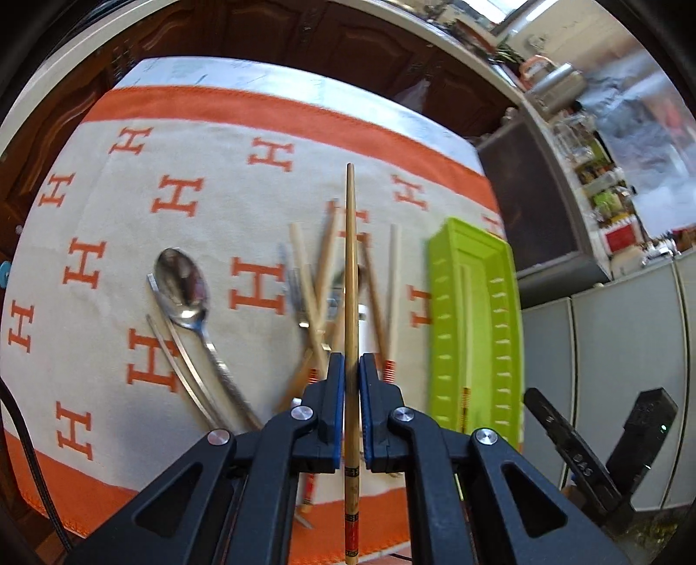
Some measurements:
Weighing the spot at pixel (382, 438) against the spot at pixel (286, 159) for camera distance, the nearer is the spot at pixel (382, 438).
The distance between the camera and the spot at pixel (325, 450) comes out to 6.5 centimetres.
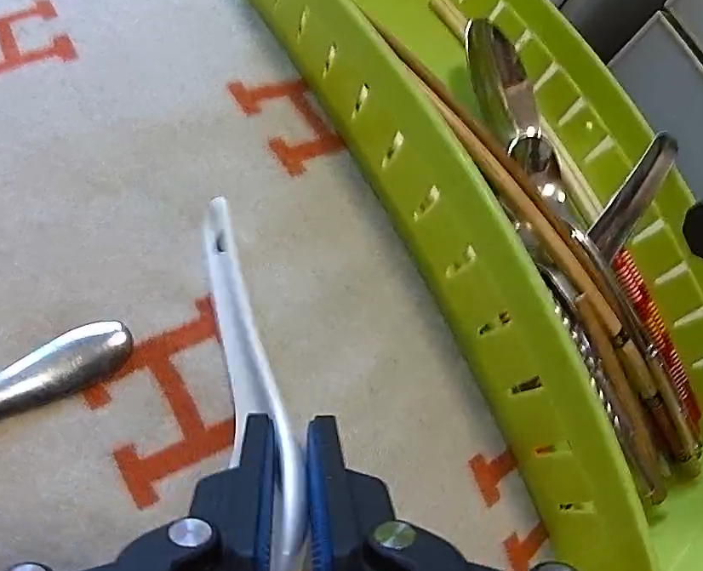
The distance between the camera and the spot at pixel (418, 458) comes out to 14.8 centimetres.
